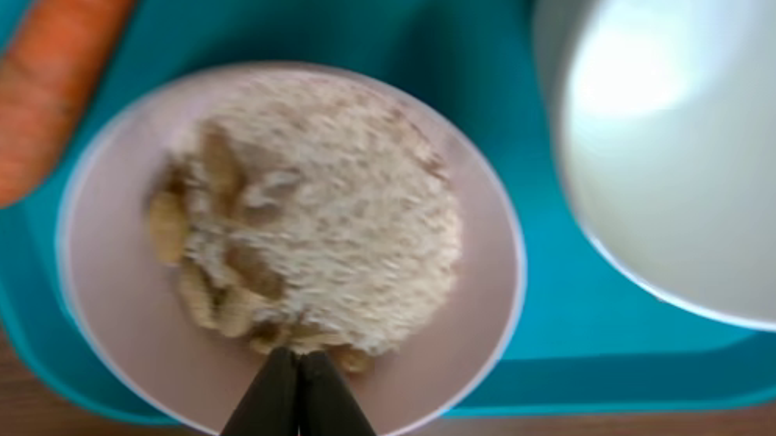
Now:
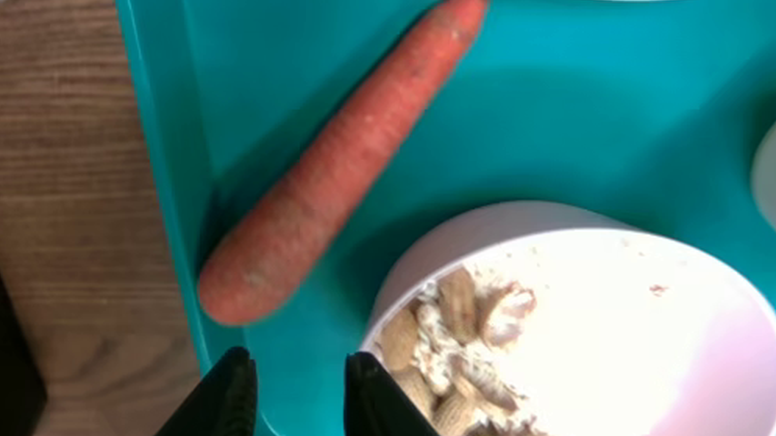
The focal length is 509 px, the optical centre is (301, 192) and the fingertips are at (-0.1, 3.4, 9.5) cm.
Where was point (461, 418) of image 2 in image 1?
[239, 312]
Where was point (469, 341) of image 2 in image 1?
[235, 227]
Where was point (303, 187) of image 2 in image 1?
[18, 44]
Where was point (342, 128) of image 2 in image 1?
out of view
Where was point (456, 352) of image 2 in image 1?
[225, 240]
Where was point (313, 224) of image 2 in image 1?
[33, 86]
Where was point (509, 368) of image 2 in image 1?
[279, 255]
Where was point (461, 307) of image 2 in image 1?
[221, 188]
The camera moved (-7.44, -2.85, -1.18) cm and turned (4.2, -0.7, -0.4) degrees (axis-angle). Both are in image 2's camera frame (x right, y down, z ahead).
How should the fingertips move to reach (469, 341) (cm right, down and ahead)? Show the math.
In image 1: (235, 227)
Lens distortion: small
With the camera's turn undone = (235, 227) rotated by (-4.2, 0.7, 0.4) degrees = (240, 264)
Parallax in x = 240 − 469 = -229 px
Pixels from centre = 240 − 301 = -61 px
Depth = (focal length × move right − pixels from centre × move ahead) ÷ parallax = (509 × (-7.44) − (-61) × (-1.18)) ÷ (-229) = (-3786.96 − 71.98) ÷ (-229) = -3858.94 ÷ (-229) = 16.9 cm
Right of the camera = (x − centre x) × depth ÷ focal length = (469 − 301) × 16.9 ÷ 509 = 5.6 cm
Down from the camera = (y − centre y) × depth ÷ focal length = (341 − 192) × 16.9 ÷ 509 = 4.9 cm
From the fingertips = (right, down, depth) − fingertips = (5.6, 4.9, 16.9) − (-0.1, 3.4, 9.5) = (5.7, 1.5, 7.4) cm
Between the fingers? no
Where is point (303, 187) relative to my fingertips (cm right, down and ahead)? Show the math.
In image 1: (18, 44)
Lens distortion: small
With the camera's turn undone = (18, 44) rotated by (-4.2, 0.7, 0.4) degrees = (32, 83)
Parallax in x = 32 − 303 = -271 px
Pixels from centre = 32 − 301 = -269 px
Depth = (focal length × move right − pixels from centre × move ahead) ÷ parallax = (509 × (-7.44) − (-269) × (-1.18)) ÷ (-271) = (-3786.96 − 317.42) ÷ (-271) = -4104.38 ÷ (-271) = 15.1 cm
Right of the camera = (x − centre x) × depth ÷ focal length = (303 − 301) × 15.1 ÷ 509 = 0.1 cm
Down from the camera = (y − centre y) × depth ÷ focal length = (187 − 192) × 15.1 ÷ 509 = -0.1 cm
From the fingertips = (right, down, depth) − fingertips = (0.1, -0.1, 15.1) − (-0.1, 3.4, 9.5) = (0.2, -3.5, 5.6) cm
Between the fingers? no
